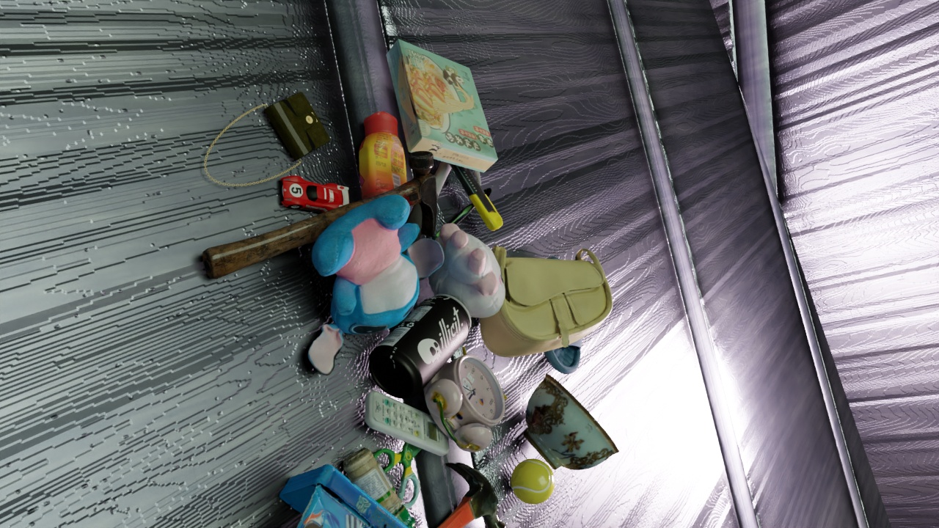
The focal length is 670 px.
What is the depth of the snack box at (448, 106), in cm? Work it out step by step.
Edge pixels: (397, 40), (487, 170)
True span ≈ 24.0 cm
Span in the image = √((487 − 397)² + (170 − 40)²) = 158 px
Distance = focal length × true span / span in the image = 670 × 24.0 / 158 = 101.8 cm
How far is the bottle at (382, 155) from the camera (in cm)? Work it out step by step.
Edge pixels: (376, 112), (385, 192)
True span ≈ 11.2 cm
Span in the image = √((385 − 376)² + (192 − 112)²) = 81 px
Distance = focal length × true span / span in the image = 670 × 11.2 / 81 = 92.6 cm
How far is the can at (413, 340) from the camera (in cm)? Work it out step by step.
Edge pixels: (460, 302), (381, 388)
True span ≈ 15.4 cm
Span in the image = √((460 − 381)² + (388 − 302)²) = 117 px
Distance = focal length × true span / span in the image = 670 × 15.4 / 117 = 88.2 cm
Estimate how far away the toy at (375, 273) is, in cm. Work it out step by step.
Edge pixels: (307, 350), (442, 252)
True span ≈ 20.0 cm
Span in the image = √((442 − 307)² + (350 − 252)²) = 167 px
Distance = focal length × true span / span in the image = 670 × 20.0 / 167 = 80.2 cm
